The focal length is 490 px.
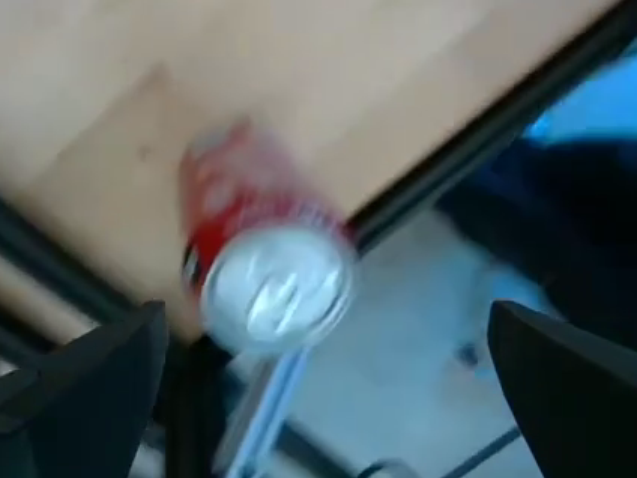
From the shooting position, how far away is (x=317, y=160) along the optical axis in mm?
296

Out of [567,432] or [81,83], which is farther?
[81,83]

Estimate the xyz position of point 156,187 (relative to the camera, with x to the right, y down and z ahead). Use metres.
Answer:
(-0.094, -0.030, 0.274)

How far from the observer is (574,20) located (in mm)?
300

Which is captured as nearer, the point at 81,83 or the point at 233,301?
the point at 233,301

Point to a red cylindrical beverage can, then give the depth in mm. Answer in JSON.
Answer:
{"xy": [251, 259], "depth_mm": 173}

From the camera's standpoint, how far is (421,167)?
32.0 centimetres

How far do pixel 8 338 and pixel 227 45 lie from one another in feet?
0.697

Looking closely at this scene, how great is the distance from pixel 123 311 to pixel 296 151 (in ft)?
0.476

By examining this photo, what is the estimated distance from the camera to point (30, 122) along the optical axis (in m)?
0.238

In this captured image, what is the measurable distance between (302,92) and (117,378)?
22.1 cm

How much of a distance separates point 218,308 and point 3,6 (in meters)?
0.175

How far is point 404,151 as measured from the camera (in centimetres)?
31.1

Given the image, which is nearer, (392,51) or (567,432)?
(567,432)

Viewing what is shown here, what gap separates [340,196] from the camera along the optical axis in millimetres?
312

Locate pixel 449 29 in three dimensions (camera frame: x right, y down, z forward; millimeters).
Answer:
(74, -119, 280)

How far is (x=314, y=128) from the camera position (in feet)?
0.937

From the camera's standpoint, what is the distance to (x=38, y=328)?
294mm
